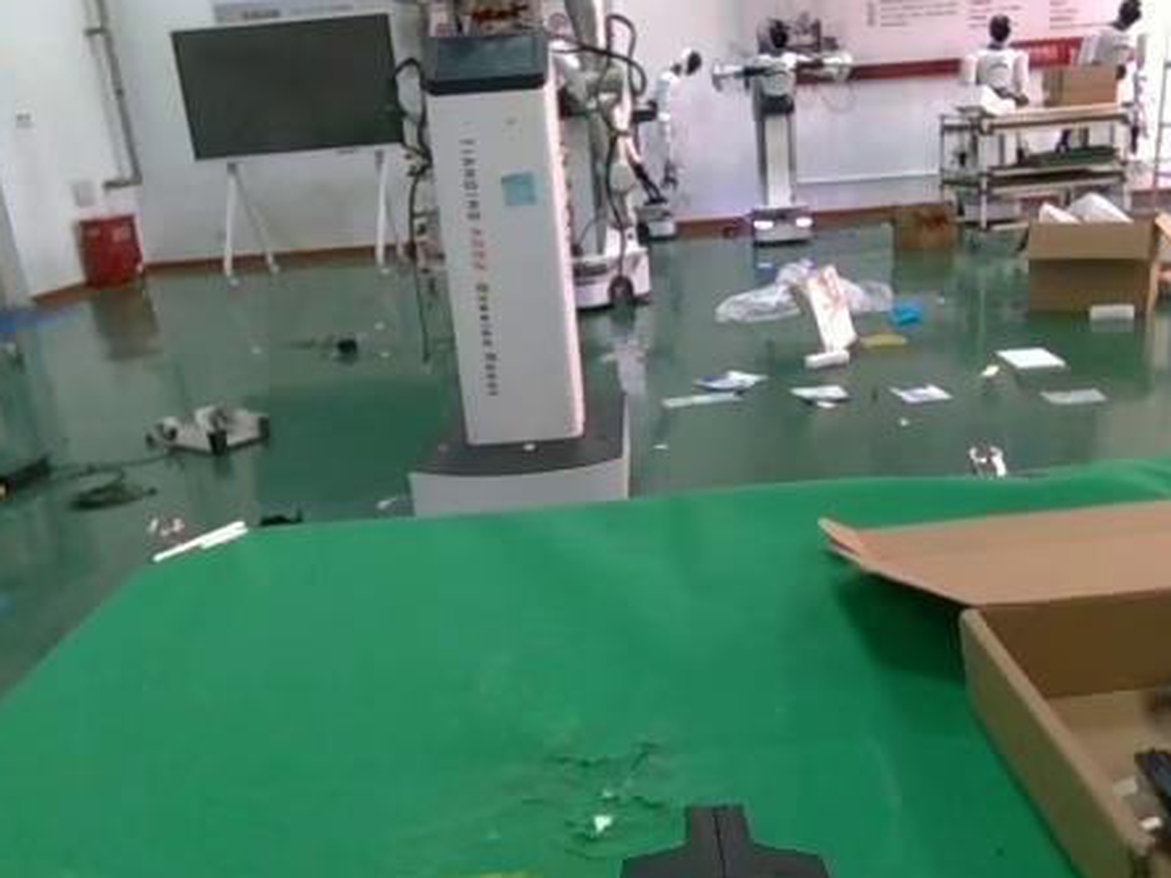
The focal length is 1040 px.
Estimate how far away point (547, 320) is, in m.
2.454
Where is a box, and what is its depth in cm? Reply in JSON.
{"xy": [1074, 88], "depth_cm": 568.7}
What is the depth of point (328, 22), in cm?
596.6
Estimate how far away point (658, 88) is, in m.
6.066
